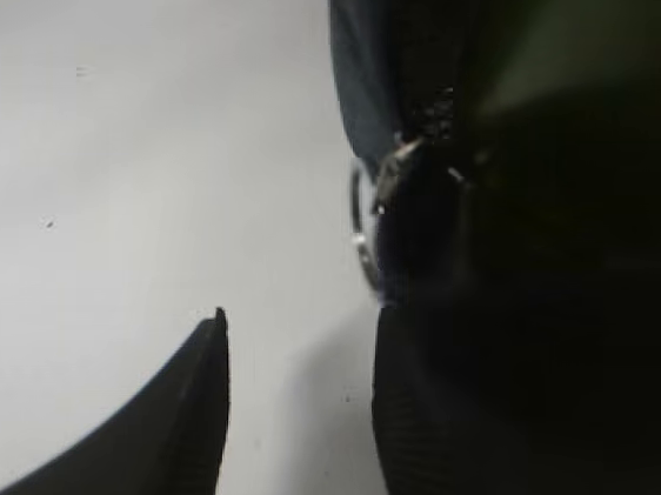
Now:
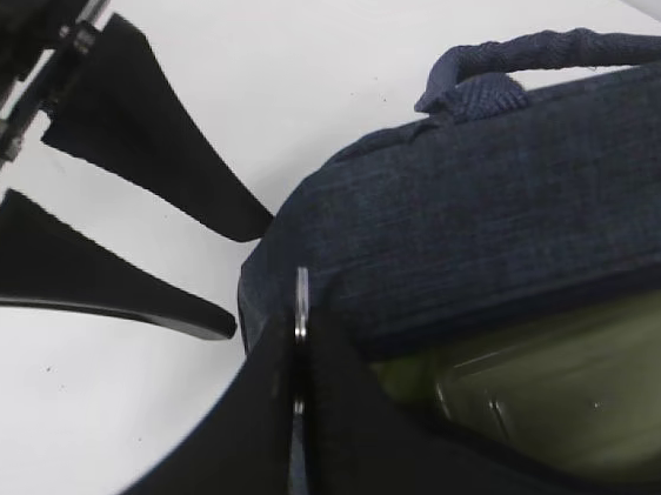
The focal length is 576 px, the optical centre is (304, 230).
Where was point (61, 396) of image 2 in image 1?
[61, 260]
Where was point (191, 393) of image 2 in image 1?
[249, 250]
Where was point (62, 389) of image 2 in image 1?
[63, 251]
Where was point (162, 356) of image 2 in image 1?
[207, 202]
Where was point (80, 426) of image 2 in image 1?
[84, 299]
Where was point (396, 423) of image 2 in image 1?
on the gripper
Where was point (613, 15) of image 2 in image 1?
out of view
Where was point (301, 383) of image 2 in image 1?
on the gripper
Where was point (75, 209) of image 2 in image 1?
[94, 31]
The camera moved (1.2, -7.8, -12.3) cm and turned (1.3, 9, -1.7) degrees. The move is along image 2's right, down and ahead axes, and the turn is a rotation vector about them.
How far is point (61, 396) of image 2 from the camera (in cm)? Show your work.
Same point in image 1: (61, 260)
Lens distortion: small
With the camera's turn undone = (61, 260) rotated by (-1.3, -9, 1.7) degrees = (-56, 267)
Disparity in y = 267 - 396 = -129 px
Pixels from centre = 267 - 230 = 37 px
Depth = (focal length * move down - pixels from centre * move ahead) / disparity = (576 * (-7.8) - 37 * (-12.3)) / (-129) = (-4492.8 - (-455.1)) / (-129) = -4037.7 / (-129) = 31.3 cm
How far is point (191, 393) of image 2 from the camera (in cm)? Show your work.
Same point in image 1: (249, 250)
Lens distortion: small
With the camera's turn undone = (249, 250) rotated by (-1.3, -9, 1.7) degrees = (155, 261)
Disparity in y = 261 - 393 = -132 px
Pixels from centre = 261 - 230 = 31 px
Depth = (focal length * move down - pixels from centre * move ahead) / disparity = (576 * (-7.8) - 31 * (-12.3)) / (-132) = (-4492.8 - (-381.3)) / (-132) = -4111.5 / (-132) = 31.1 cm
